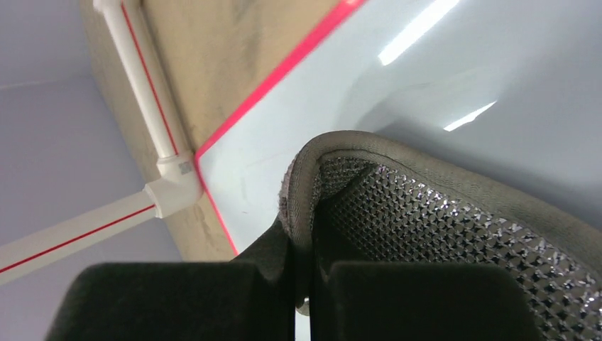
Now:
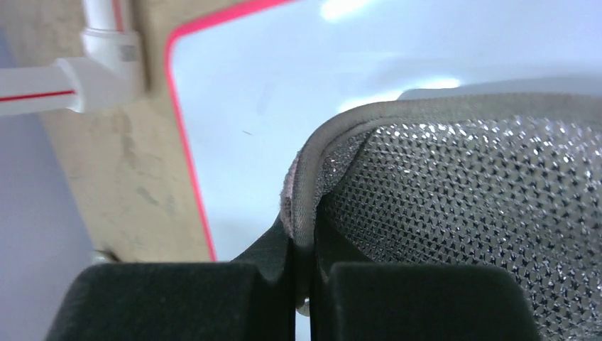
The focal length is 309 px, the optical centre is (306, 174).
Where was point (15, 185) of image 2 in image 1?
hidden
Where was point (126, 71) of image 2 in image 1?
[186, 180]
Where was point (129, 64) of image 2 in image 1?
[187, 174]
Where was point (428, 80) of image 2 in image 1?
hidden
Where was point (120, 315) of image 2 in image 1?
on the gripper
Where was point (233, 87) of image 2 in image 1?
[245, 178]
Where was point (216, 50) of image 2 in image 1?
[229, 155]
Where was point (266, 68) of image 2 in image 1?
[256, 162]
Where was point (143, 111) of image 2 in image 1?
[207, 203]
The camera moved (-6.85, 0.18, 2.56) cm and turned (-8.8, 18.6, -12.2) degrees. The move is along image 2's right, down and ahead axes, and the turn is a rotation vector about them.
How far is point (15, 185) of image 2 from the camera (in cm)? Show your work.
Match in image 1: hidden, so can't triangulate
Depth ~ 45.5 cm
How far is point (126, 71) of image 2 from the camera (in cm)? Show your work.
Match in image 1: (186, 180)
Lens distortion: small
With the camera's turn undone = (186, 180) rotated by (8.8, -18.6, 12.2) degrees = (53, 84)
Disparity in x = 53 - 126 = -73 px
Pixels from centre = 53 - 306 = -253 px
Depth = (focal length * move right - pixels from centre * move ahead) / disparity = (309 * (-6.85) - (-253) * 2.56) / (-73) = (-2116.65 - (-647.68)) / (-73) = -1468.97 / (-73) = 20.1 cm
